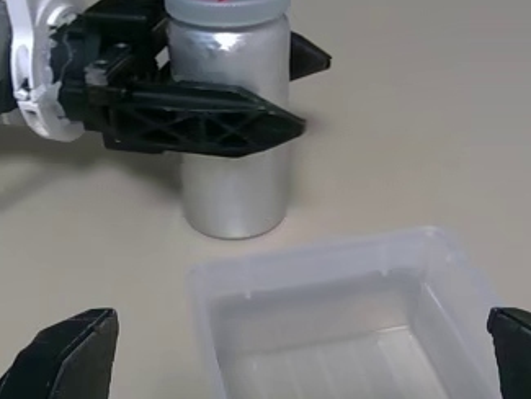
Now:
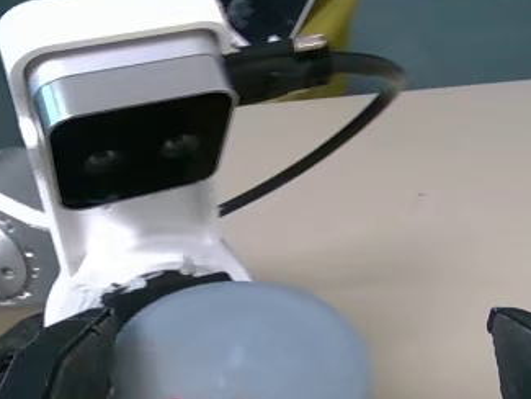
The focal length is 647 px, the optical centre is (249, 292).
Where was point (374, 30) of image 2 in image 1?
out of view
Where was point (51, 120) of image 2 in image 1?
out of view
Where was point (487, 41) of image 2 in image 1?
out of view
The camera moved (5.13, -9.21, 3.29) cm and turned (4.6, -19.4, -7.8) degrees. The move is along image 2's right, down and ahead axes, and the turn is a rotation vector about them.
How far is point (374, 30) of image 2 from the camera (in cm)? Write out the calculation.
Match in image 1: out of view, so can't triangulate
Depth ≈ 120.6 cm
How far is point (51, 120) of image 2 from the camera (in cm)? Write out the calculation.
Match in image 1: out of view, so can't triangulate
Depth ≈ 14.6 cm
